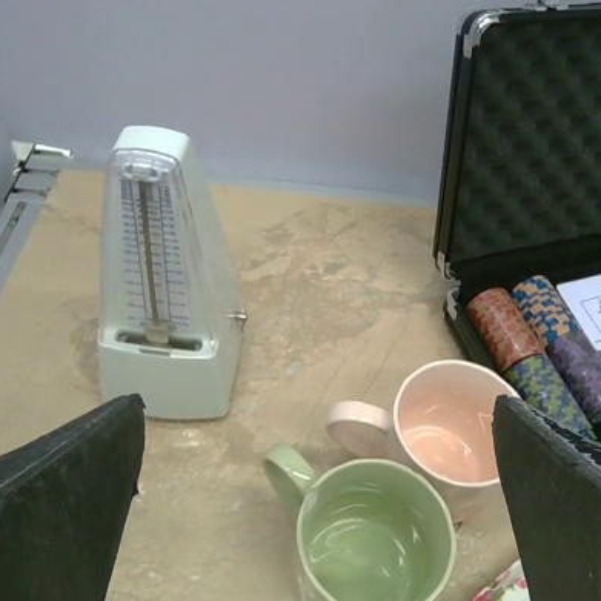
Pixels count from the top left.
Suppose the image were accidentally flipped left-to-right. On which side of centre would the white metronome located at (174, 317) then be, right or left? right
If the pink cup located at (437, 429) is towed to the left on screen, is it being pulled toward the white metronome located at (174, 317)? yes
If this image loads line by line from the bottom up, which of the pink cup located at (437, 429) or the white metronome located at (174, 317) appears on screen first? the pink cup
